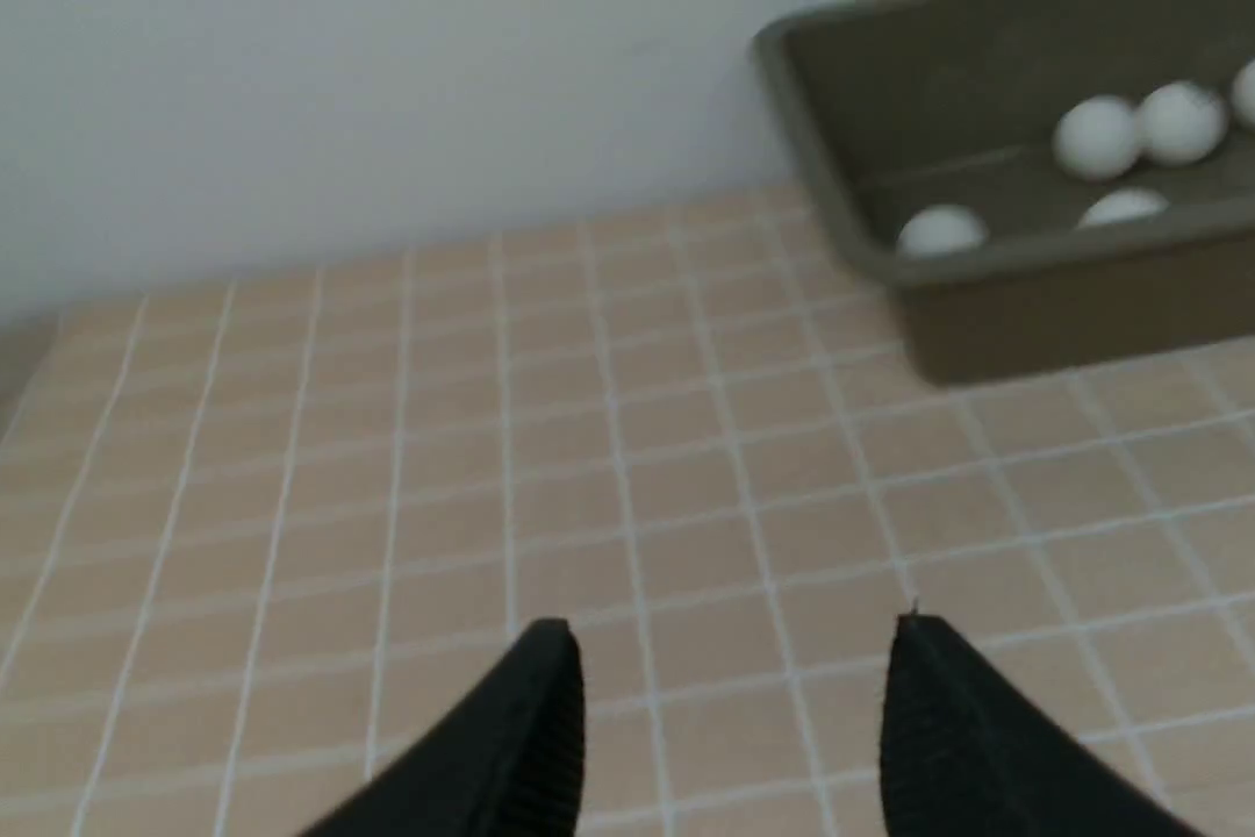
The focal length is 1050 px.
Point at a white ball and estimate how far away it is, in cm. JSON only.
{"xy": [1096, 141], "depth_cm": 50.9}
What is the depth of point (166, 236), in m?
0.560
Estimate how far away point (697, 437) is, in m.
0.436
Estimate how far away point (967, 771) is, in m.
0.087
